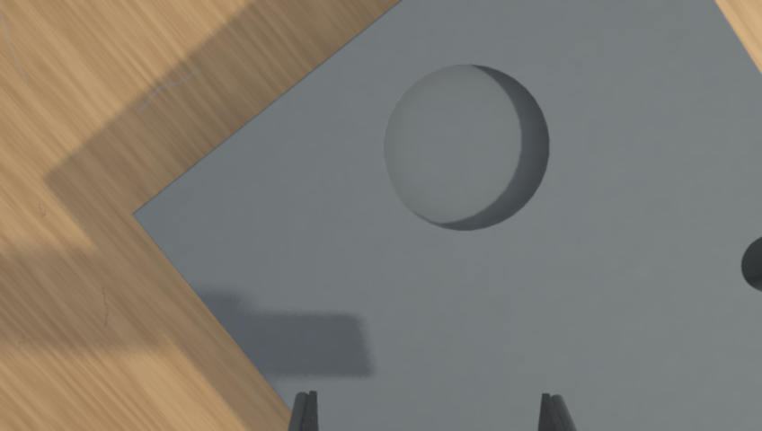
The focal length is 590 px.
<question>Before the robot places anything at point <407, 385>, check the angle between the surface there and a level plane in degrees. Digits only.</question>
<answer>0</answer>
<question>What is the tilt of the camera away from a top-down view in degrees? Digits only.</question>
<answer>13</answer>
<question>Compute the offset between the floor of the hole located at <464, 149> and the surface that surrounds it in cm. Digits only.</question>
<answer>0.5</answer>
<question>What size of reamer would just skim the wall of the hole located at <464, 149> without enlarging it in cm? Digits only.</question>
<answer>4.5</answer>
